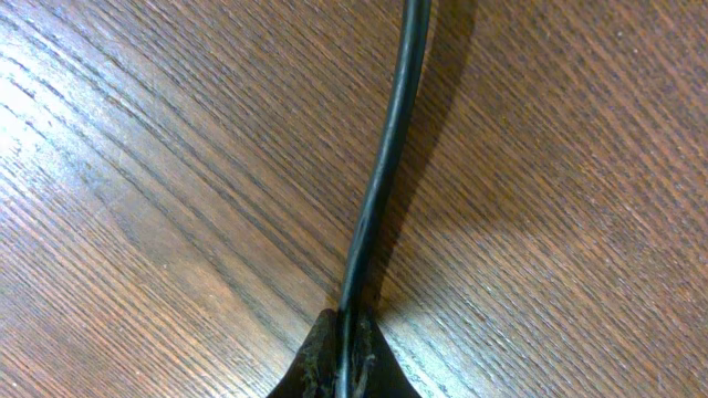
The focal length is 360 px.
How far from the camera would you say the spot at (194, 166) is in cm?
9.3 cm
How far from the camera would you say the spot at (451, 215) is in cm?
9.1 cm
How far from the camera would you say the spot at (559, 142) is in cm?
8.6 cm
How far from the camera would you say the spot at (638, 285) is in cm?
9.1 cm
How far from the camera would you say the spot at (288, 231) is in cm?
9.4 cm
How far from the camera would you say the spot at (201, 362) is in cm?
10.3 cm
